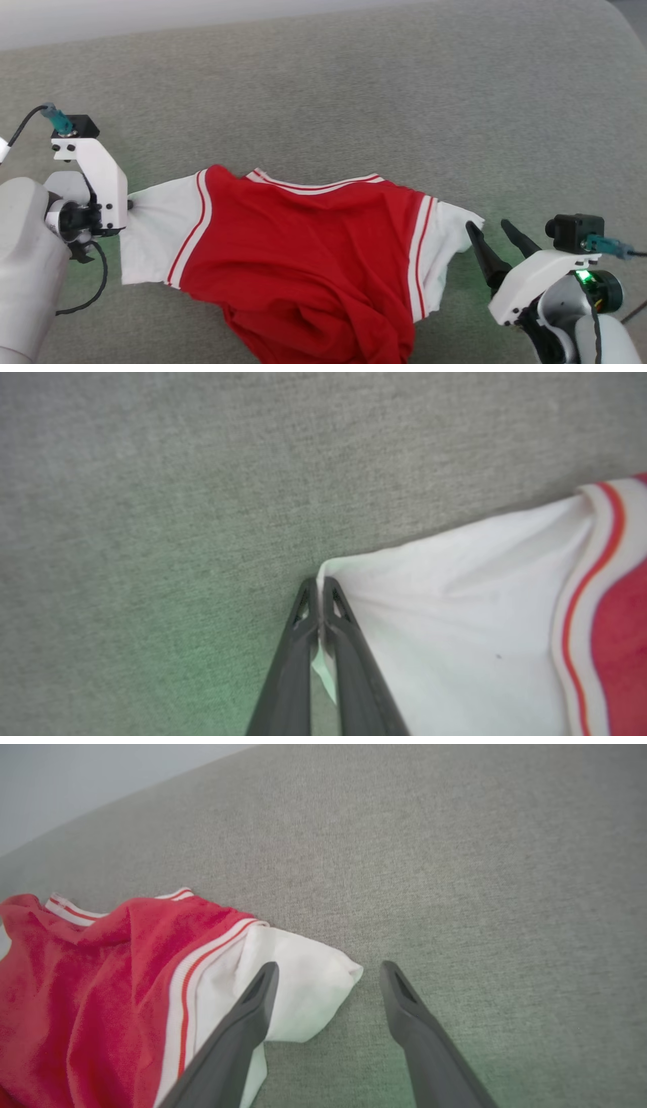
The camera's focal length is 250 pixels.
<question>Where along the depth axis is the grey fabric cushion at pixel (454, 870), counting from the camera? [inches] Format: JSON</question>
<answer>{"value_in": 5.8}</answer>
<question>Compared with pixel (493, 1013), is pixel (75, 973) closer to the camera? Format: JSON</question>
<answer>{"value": false}</answer>
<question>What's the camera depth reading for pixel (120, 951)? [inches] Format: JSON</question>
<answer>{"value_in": 6.5}</answer>
